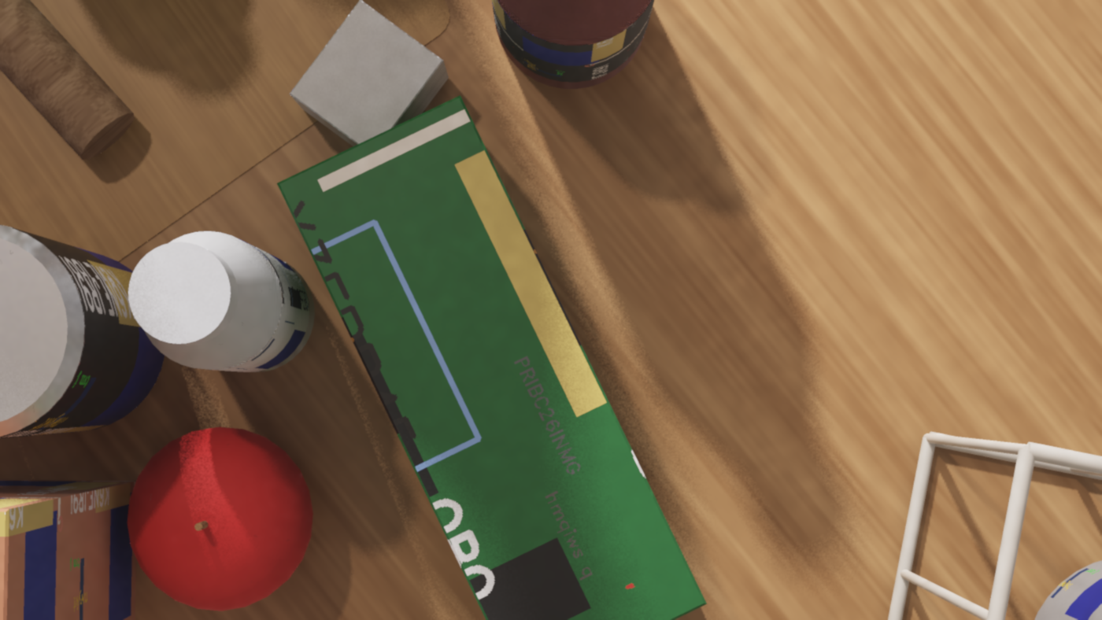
Estimate depth: the box located at x=486, y=378.
[A] 22.7 inches
[B] 37.7 inches
-> A
Which lies at a shorter distance from the camera: the block located at x=369, y=78 or the surface at x=69, y=301?
[A] the block located at x=369, y=78
[B] the surface at x=69, y=301
-> B
What's the camera depth reading for the bottle located at x=221, y=304?
[A] 20.3 inches
[B] 12.4 inches
[C] 33.4 inches
-> A
Which has the larger distance to the camera, the surface at x=209, y=377 or the surface at x=62, y=290?
[A] the surface at x=62, y=290
[B] the surface at x=209, y=377
-> B
What depth does the camera see the surface at x=607, y=53 at?
[A] 33.6 inches
[B] 47.9 inches
[C] 23.6 inches
-> C
How distant is the box located at x=486, y=378 from the bottle located at x=221, y=304?
[A] 2.4 inches
[B] 4.0 inches
-> B
